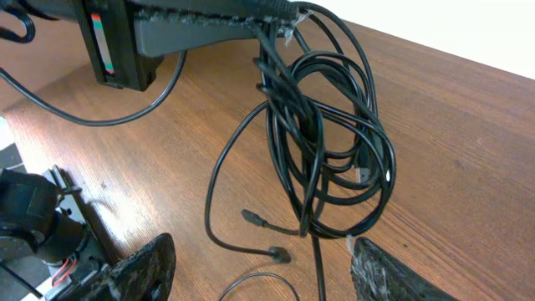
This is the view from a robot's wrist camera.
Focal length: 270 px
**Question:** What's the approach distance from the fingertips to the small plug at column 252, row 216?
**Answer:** 268 mm

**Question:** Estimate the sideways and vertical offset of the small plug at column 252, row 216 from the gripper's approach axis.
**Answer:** left: 22 mm and down: 198 mm

